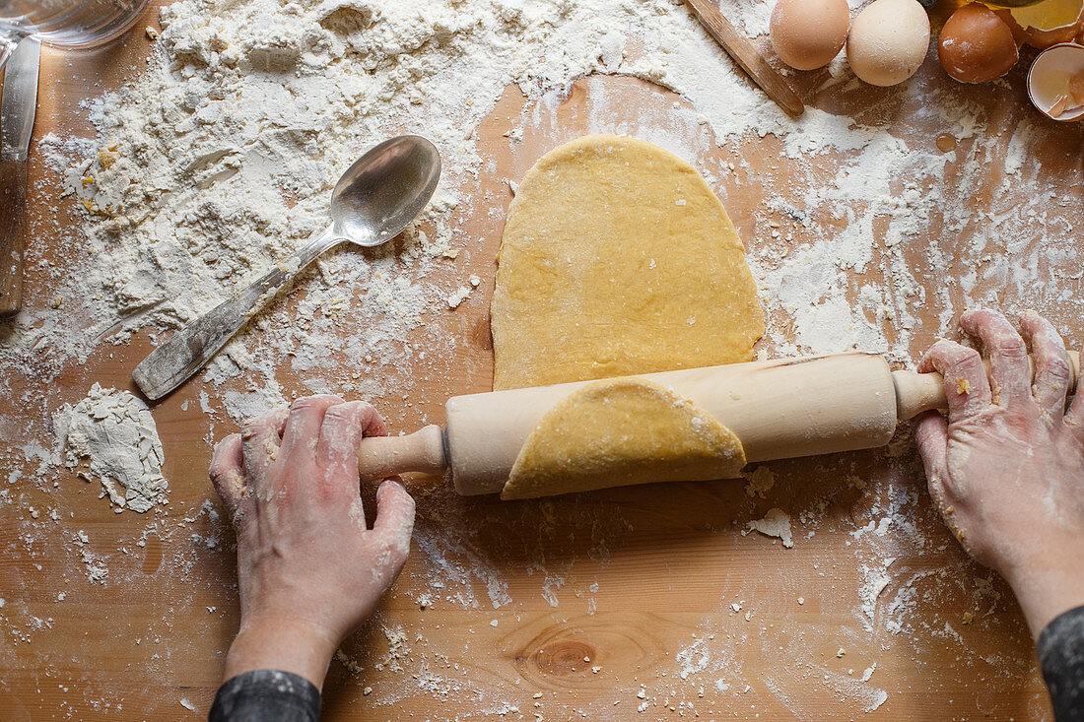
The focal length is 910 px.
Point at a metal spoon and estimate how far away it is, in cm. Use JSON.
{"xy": [354, 223], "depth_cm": 51.5}
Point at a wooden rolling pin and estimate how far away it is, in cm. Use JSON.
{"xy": [726, 395], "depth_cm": 47.0}
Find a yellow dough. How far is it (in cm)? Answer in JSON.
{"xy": [617, 270], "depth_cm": 50.9}
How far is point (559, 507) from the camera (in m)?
0.52
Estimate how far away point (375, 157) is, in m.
0.51
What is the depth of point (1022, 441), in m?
0.48
